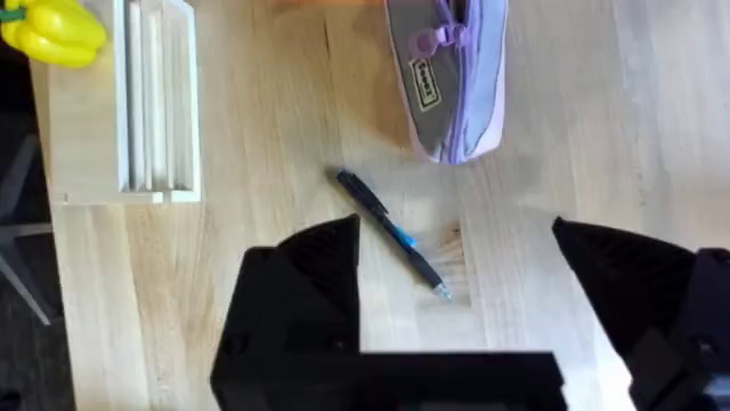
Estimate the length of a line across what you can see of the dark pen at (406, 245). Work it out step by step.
True size ≈ 14.5 cm
Endpoints: (340, 170), (451, 297)
Apparent size = √((451 − 340)² + (297 − 170)²) = 169 px
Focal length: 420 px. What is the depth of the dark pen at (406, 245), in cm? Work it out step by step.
Depth = focal length × true size ÷ apparent size = 420 × 14.5 ÷ 169 = 36.0 cm
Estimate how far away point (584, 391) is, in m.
0.34
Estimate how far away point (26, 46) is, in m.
0.31
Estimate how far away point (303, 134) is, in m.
0.38
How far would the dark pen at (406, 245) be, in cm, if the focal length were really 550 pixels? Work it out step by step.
Depth = focal length × true size ÷ apparent size = 550 × 14.5 ÷ 169 = 47.2 cm
